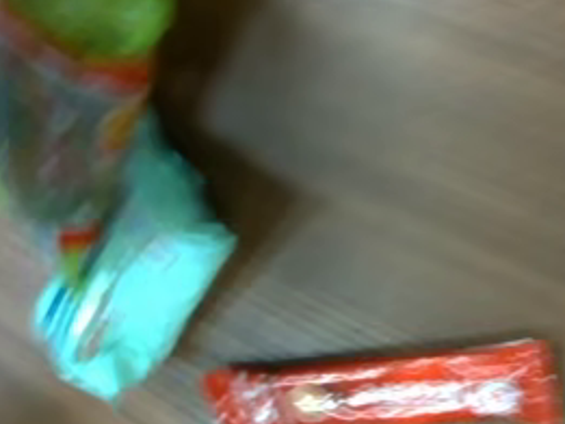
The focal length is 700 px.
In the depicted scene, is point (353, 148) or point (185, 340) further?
point (185, 340)

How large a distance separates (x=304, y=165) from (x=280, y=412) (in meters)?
0.106

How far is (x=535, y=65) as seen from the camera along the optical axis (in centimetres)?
22.5

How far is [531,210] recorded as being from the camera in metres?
0.233

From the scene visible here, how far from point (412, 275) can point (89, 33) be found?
14.8cm

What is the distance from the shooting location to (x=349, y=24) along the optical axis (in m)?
0.260

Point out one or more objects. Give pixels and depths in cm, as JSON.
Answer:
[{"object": "red bar", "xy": [379, 392], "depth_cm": 27.6}]

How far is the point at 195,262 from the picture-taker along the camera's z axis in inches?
11.11

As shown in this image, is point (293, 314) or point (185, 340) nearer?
point (293, 314)

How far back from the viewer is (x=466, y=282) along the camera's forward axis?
252mm

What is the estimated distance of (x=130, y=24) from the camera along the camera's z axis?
26.3cm

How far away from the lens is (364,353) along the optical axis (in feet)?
0.924

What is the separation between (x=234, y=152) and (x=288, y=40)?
5.2 centimetres

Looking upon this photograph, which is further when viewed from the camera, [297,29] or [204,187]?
[204,187]

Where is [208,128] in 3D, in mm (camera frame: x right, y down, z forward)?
(-28, -34, 303)

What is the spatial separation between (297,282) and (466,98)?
10.4cm

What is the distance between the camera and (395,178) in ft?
0.854

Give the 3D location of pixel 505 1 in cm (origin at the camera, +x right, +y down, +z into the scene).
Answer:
(7.4, -7.0, 22.7)
